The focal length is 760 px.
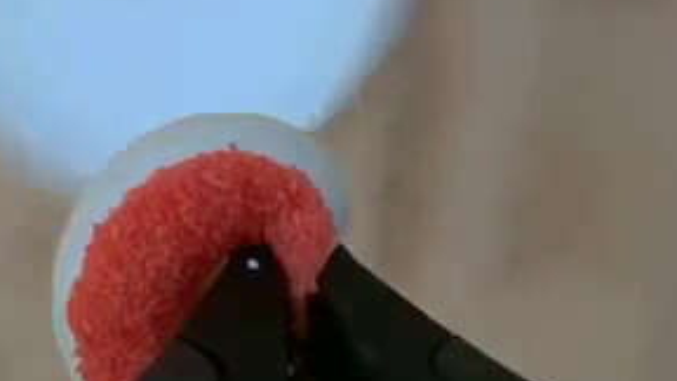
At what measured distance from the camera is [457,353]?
76 millimetres

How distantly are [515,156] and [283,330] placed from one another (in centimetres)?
21.1

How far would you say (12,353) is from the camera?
0.318 metres

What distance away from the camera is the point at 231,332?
0.250 feet

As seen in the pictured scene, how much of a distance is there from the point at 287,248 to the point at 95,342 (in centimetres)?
2.9

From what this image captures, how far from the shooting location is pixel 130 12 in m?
0.268

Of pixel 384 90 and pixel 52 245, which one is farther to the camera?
pixel 52 245

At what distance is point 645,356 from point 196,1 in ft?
0.641

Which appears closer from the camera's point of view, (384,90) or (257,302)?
(257,302)

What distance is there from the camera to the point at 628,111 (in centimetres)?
27.0

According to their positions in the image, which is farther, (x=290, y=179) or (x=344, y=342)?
(x=290, y=179)

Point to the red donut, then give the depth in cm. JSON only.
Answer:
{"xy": [184, 257], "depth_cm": 9.8}

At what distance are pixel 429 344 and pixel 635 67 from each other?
0.713 ft

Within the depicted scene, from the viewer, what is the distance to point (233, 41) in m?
0.263

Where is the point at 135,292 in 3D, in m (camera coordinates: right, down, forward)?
(-0.027, 0.013, 0.097)

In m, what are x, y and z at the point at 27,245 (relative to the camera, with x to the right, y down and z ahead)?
(-0.133, 0.024, 0.310)

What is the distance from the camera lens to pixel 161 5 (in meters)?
0.266

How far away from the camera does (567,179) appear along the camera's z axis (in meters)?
0.276
